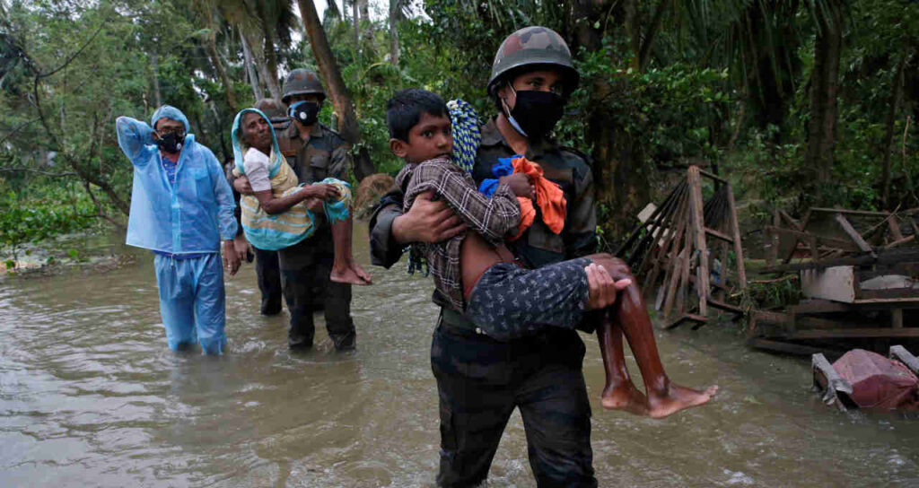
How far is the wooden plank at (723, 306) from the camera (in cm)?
539.8
